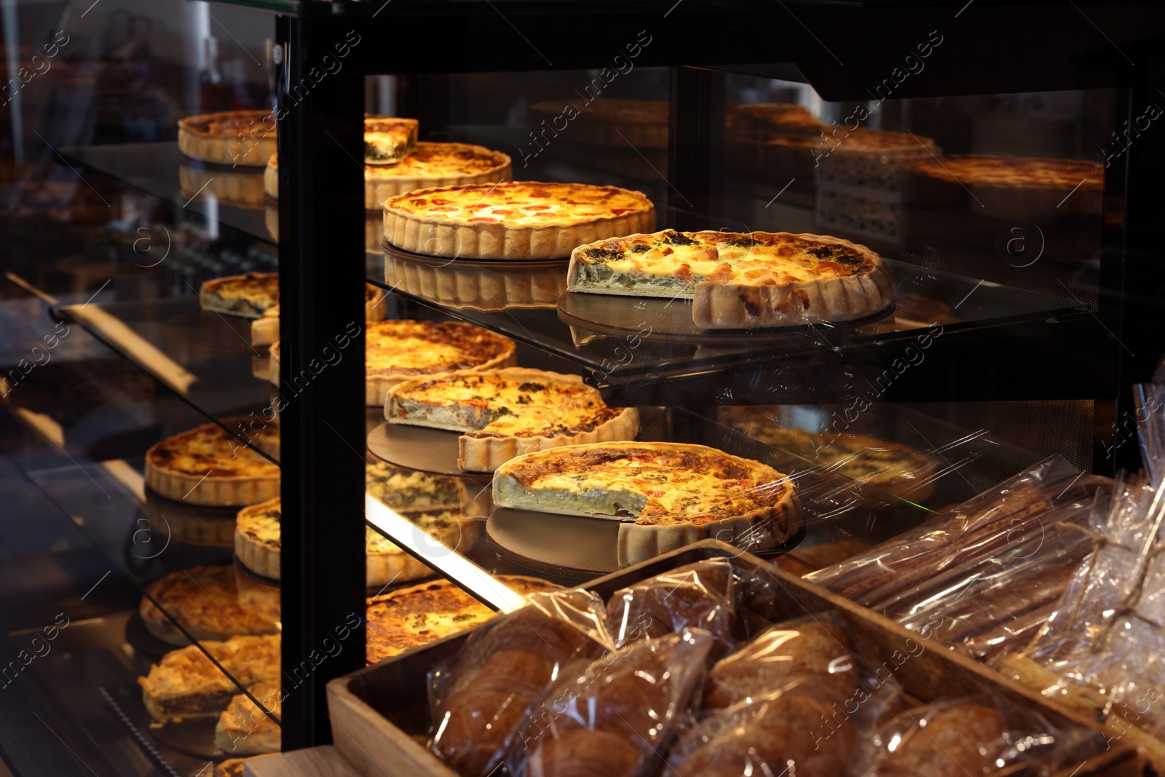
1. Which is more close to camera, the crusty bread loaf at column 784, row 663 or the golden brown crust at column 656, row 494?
The crusty bread loaf.
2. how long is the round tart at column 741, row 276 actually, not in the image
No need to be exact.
About 28 centimeters.
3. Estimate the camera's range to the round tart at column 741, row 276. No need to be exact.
About 152 centimeters.
